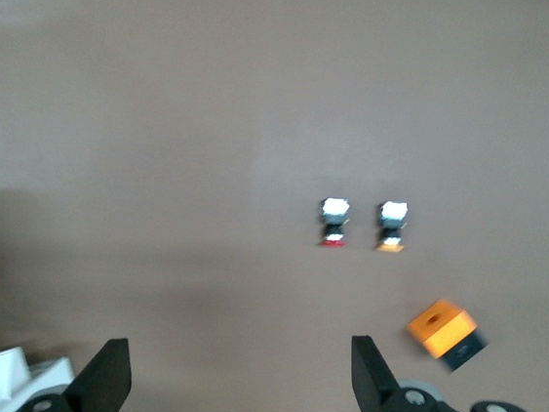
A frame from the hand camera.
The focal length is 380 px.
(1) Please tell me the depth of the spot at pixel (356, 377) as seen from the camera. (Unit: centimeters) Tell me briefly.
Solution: 14.1 cm or so.
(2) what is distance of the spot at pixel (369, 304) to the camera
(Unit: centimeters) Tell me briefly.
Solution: Its depth is about 64.3 cm.
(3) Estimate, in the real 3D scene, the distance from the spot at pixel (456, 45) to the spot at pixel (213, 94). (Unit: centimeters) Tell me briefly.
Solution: Somewhere around 41.6 cm.
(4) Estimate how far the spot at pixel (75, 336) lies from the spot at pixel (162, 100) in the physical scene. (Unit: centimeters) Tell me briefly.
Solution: About 42.9 cm.
